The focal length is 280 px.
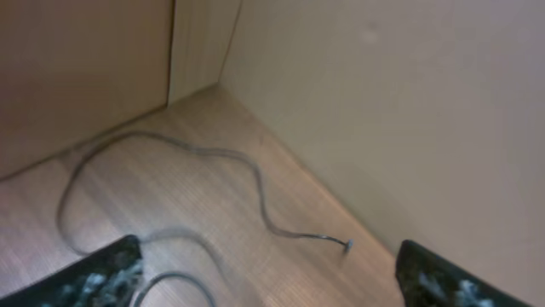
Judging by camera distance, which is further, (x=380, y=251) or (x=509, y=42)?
(x=380, y=251)

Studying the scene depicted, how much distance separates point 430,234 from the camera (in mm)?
397

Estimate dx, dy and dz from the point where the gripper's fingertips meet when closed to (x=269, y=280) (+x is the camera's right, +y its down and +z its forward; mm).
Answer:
(-4, 134, 272)

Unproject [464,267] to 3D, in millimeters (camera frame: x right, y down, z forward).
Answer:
(272, 161, 389)

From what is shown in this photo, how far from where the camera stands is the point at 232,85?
1.658 feet

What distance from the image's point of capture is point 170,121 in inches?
17.72

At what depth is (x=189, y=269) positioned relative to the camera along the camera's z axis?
34.3cm

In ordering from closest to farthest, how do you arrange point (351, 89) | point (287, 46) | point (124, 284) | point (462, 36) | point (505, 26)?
point (124, 284)
point (505, 26)
point (462, 36)
point (351, 89)
point (287, 46)

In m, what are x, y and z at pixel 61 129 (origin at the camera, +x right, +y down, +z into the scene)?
(-0.259, -0.031, 0.335)

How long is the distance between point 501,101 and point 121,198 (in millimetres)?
446

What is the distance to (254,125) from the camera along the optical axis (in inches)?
19.87

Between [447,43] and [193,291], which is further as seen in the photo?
[193,291]

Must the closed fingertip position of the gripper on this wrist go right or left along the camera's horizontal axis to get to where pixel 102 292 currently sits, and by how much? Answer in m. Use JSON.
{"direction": "left", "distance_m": 0.046}

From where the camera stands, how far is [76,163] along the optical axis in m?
0.365

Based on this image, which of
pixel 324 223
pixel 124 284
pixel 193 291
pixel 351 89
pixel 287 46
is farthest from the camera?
pixel 324 223

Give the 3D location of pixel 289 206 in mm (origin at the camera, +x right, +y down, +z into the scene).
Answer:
(25, 83, 438)

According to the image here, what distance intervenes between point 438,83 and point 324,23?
0.151 m

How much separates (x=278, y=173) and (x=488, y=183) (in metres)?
0.282

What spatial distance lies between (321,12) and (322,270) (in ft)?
1.142

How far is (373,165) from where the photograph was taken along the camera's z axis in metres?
0.401

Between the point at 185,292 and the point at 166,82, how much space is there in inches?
11.51

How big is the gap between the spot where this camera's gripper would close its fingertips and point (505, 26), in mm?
287

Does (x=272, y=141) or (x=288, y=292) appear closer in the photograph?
(x=288, y=292)

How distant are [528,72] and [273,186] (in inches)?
13.00

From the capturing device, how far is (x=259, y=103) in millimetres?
485

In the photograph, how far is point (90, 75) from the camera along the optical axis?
0.313 m

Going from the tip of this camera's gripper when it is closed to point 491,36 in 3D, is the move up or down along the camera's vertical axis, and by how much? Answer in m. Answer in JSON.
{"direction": "up", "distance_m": 0.140}
